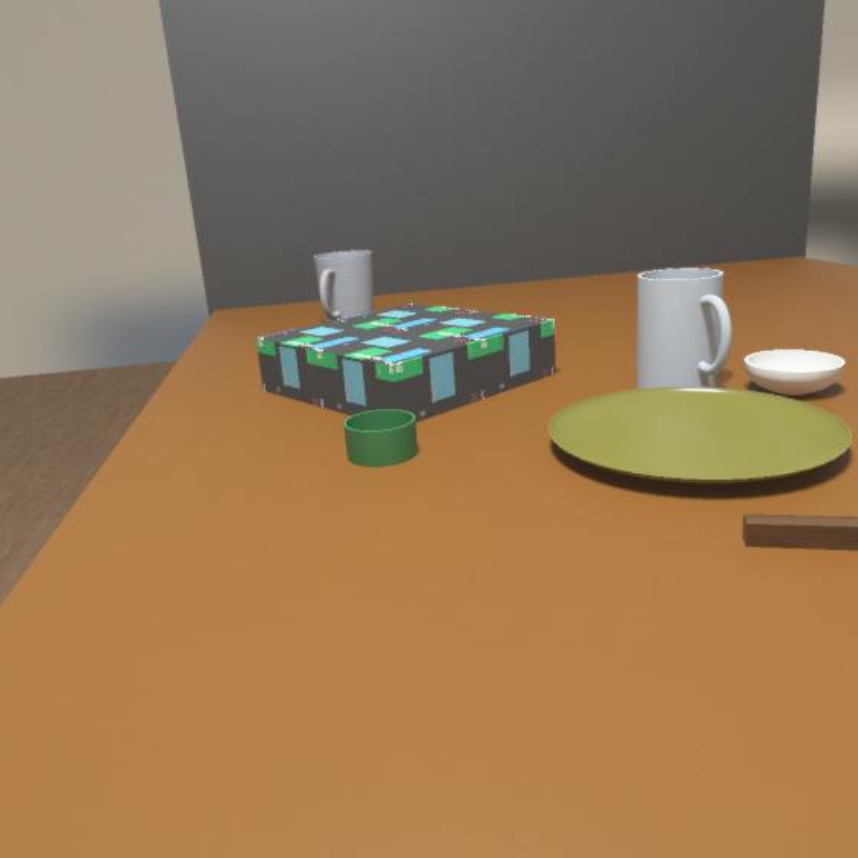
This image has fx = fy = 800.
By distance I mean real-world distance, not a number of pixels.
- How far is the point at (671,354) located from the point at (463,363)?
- 19.8cm
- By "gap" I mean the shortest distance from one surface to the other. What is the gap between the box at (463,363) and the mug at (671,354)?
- 9.4cm
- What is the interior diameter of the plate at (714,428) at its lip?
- 22.4cm
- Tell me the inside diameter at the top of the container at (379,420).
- 5.5cm
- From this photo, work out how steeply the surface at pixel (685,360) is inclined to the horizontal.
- 90 deg
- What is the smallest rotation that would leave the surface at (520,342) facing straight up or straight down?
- 90 deg
